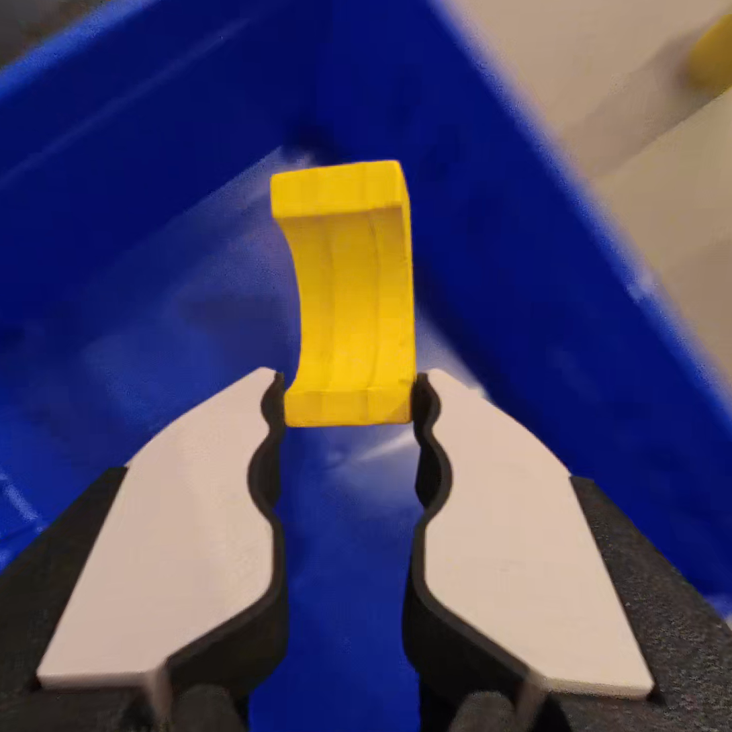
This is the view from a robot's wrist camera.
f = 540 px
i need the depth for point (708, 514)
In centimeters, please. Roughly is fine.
20 cm
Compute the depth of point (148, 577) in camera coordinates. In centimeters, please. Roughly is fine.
7 cm
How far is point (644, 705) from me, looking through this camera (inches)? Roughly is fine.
2 in
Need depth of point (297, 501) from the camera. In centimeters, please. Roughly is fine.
25 cm
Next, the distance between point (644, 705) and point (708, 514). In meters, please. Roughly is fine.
0.17 m
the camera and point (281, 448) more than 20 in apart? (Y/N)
N
